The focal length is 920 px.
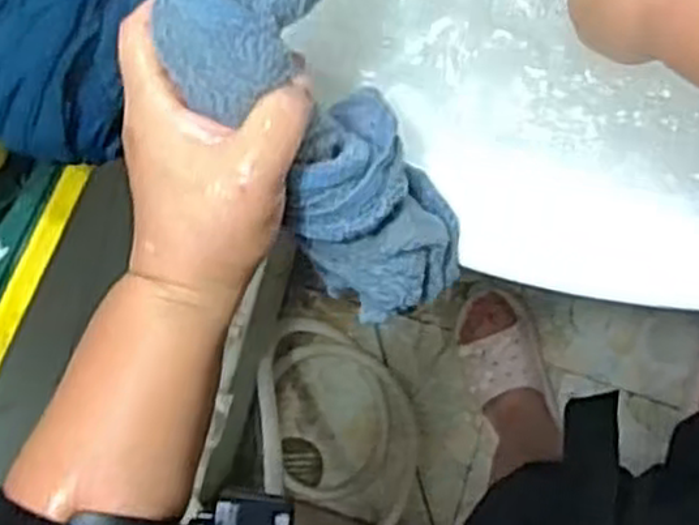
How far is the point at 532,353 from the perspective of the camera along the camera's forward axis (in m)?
1.174

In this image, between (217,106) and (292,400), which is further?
(292,400)

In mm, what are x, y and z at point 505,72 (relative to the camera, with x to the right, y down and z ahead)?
(80, -97, 461)

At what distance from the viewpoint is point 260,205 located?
34.7 cm

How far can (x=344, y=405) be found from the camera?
125.6cm

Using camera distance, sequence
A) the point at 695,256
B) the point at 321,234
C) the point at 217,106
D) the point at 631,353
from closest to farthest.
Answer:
the point at 217,106, the point at 321,234, the point at 695,256, the point at 631,353

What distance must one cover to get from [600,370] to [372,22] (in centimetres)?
82.2

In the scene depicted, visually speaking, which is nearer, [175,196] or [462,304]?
[175,196]

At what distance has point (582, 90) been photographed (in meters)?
0.456

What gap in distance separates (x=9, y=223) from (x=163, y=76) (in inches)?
7.45

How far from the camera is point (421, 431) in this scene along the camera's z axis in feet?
4.022

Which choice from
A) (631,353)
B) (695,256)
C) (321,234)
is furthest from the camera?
(631,353)

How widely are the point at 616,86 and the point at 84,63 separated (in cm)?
25.5

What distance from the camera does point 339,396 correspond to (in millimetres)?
1258

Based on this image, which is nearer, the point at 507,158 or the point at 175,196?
the point at 175,196

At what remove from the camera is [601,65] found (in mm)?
455

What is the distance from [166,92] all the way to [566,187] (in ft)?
0.710

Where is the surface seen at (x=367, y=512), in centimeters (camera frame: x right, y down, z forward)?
(2.6, 31.9, 124.5)

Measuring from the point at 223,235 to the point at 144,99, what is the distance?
0.200ft

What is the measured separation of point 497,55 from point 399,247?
0.126 m

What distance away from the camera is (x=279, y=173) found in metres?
0.348

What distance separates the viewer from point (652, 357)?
118.7 centimetres

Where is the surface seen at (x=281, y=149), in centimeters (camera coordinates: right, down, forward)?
(-2.5, -4.3, 34.7)
